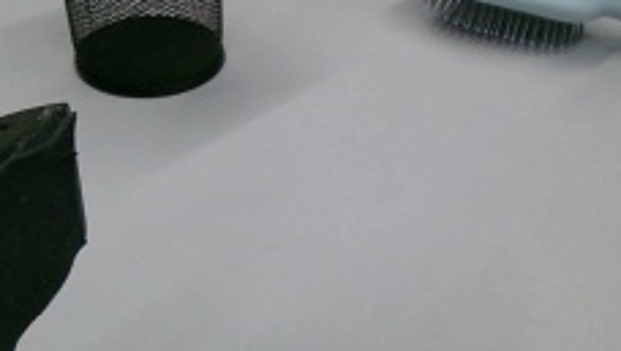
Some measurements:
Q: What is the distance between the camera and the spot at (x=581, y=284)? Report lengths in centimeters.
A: 23 centimeters
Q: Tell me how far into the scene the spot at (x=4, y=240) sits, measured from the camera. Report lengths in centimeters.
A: 7 centimeters
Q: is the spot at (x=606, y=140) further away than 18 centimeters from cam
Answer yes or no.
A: Yes
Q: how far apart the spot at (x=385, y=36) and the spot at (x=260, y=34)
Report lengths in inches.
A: 3 inches
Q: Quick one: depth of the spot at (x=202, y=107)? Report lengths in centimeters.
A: 31 centimeters
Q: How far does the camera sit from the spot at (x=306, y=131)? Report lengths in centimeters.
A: 30 centimeters
